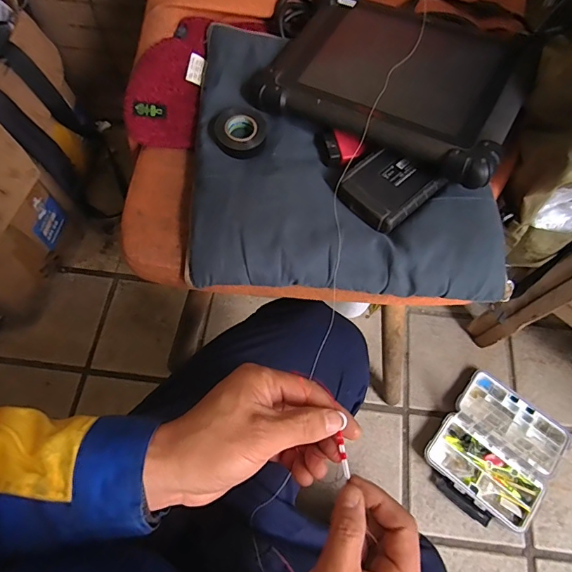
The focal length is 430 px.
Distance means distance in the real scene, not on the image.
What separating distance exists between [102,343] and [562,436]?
0.908 meters

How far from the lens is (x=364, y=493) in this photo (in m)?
0.319

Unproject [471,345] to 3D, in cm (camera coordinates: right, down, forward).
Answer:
(38.2, 12.3, 88.2)

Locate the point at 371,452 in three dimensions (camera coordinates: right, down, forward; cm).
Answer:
(15.9, 31.0, 79.4)

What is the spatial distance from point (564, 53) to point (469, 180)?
16.7 centimetres

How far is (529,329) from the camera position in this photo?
2.974 ft

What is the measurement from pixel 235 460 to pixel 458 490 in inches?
24.35

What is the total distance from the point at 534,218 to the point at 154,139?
1.660 ft

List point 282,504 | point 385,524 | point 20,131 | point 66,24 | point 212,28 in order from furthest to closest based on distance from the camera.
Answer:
point 66,24 > point 20,131 > point 212,28 > point 282,504 > point 385,524

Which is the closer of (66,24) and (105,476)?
(105,476)

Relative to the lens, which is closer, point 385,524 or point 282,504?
point 385,524

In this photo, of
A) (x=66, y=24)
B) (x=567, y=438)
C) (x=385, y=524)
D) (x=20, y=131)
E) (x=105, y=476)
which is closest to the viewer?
(x=105, y=476)

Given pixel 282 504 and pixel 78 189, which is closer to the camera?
pixel 282 504

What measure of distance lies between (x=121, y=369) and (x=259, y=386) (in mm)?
630

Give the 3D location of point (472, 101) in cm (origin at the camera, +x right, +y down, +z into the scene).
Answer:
(20.7, -20.5, 47.4)

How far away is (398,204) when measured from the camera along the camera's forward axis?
0.471 m

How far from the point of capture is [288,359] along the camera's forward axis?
0.486m

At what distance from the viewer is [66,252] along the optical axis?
0.950 m

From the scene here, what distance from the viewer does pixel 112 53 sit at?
0.923m

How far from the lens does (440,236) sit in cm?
46.7

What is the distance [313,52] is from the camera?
0.529 m

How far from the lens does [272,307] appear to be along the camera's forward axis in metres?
0.570

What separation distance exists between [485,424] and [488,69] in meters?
0.591
